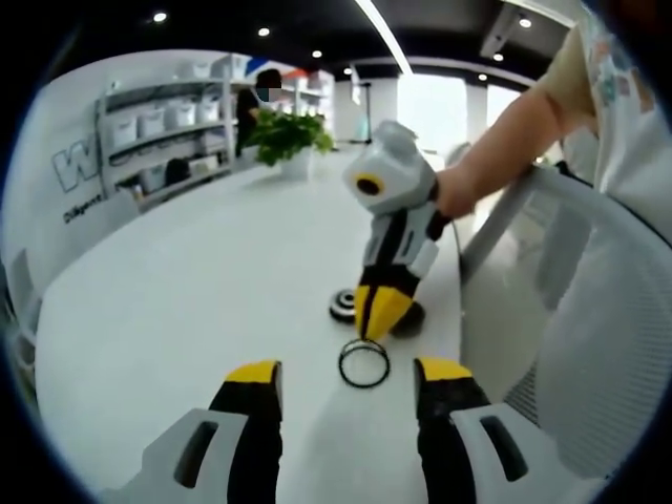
Prompt: Range to the spot at pixel [313, 269]?
Options: 1.084 m | 0.172 m | 0.317 m | 0.586 m
Response: 0.317 m

Prompt: For this image, determine the depth of the spot at pixel [361, 214].
Options: 0.487 m | 0.249 m | 0.127 m
Response: 0.487 m

Prompt: Based on this photo, what's the distance between the spot at pixel [361, 214] and the spot at pixel [431, 282]?
Options: 0.255 m | 0.453 m | 0.144 m | 0.804 m
Response: 0.255 m

Prompt: Depth of the spot at pixel [183, 407] from the viewer?
Options: 0.088 m | 0.132 m
Response: 0.132 m

Prompt: dist the spot at pixel [347, 149] to the spot at pixel [298, 361]?
Options: 1.987 m | 1.217 m
Response: 1.987 m

Prompt: How far away from the viewer does the spot at pixel [428, 106] sit?
Options: 3.900 m | 7.820 m | 1.945 m | 0.970 m
Response: 3.900 m

Prompt: Say how far the spot at pixel [428, 106] is from the spot at pixel [313, 269].
Options: 5.320 m | 2.497 m | 0.550 m | 1.172 m
Response: 5.320 m

Prompt: How far is the spot at pixel [298, 361] from me, looking through this camera?
Options: 0.191 m | 0.117 m
Response: 0.191 m

